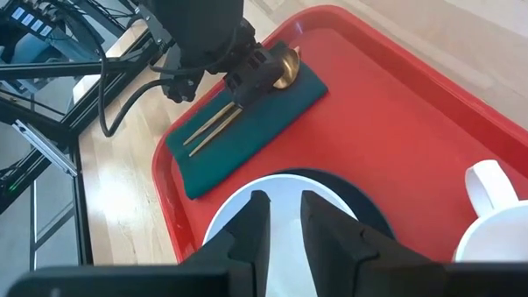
Input: Sliding the white mug at [501, 239] straight sideways in the image until it meets the thin gold utensil at [228, 119], which direction would it travel: left or right?
Output: left
Input: If the robot clears objects from right to left in the image, which does it pick first, the thin gold utensil at [228, 119] or the white mug at [501, 239]?
Output: the white mug
Input: Measuring in pixels up from the bottom edge of the photo, is the thin gold utensil at [228, 119] at a greater height than the white mug at [501, 239]?
Output: yes
